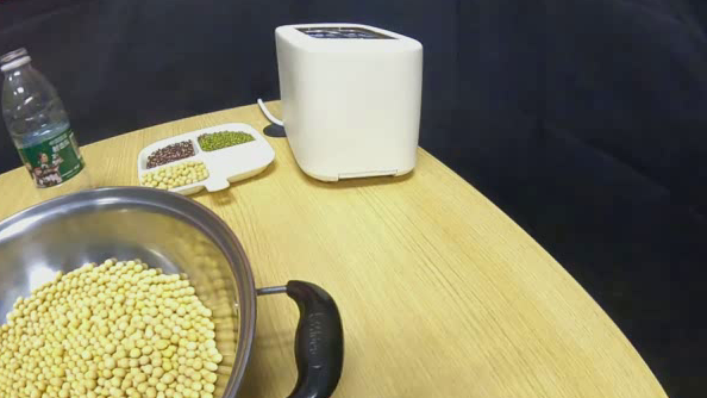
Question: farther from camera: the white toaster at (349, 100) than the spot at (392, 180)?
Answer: No.

